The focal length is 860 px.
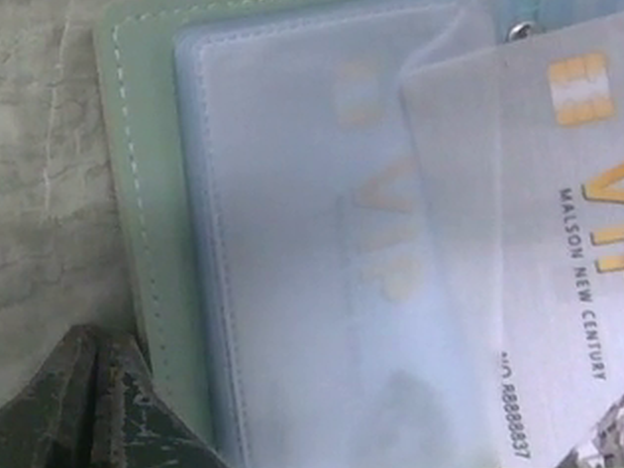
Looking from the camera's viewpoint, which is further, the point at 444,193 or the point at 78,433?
the point at 444,193

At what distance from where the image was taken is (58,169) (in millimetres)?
137

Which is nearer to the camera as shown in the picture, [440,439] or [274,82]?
[274,82]

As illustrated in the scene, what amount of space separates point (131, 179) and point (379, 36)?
48 mm

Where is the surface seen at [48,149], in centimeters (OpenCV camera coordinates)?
(-4.3, -1.4, 13.5)

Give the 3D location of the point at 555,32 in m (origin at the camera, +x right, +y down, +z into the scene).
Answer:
(0.039, -0.033, 0.152)

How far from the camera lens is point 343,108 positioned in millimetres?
149

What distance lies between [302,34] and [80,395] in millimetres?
71

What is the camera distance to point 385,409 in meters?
0.17

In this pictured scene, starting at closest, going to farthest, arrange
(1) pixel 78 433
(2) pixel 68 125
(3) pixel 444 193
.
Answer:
(1) pixel 78 433 < (2) pixel 68 125 < (3) pixel 444 193

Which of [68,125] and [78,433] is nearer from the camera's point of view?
[78,433]

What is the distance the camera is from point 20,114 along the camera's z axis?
0.13 metres

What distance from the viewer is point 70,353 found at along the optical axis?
123mm

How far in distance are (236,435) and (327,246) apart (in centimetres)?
3.8

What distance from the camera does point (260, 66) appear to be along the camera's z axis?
0.14m

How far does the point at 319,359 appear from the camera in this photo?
6.21 inches

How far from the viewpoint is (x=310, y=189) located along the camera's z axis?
15.0cm

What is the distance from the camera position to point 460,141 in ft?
0.51

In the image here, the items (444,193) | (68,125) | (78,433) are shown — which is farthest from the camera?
(444,193)

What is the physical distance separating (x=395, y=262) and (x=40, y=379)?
2.82 inches

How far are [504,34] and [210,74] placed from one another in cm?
5.3

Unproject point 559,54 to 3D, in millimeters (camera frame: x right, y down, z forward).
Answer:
(40, -30, 153)

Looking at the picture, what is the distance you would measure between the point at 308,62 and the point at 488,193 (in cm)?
4.0
